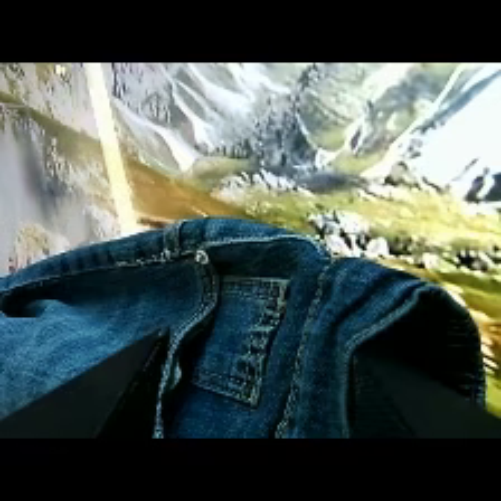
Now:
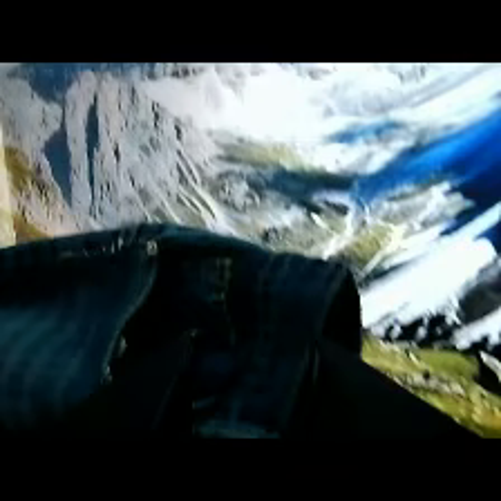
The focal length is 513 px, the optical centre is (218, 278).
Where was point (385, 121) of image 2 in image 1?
out of view
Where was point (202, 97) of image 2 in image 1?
out of view
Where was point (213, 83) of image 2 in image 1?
out of view
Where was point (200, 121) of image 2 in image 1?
out of view
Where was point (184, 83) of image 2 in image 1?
out of view
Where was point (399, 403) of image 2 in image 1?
on the gripper
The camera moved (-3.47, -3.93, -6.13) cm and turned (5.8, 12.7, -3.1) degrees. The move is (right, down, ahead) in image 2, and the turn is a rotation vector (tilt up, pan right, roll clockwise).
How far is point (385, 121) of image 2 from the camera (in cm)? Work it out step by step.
Same point in image 1: out of view, so can't triangulate
Depth ≈ 26.3 cm
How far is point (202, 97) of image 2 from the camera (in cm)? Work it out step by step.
Same point in image 1: out of view, so can't triangulate
Depth ≈ 31.3 cm
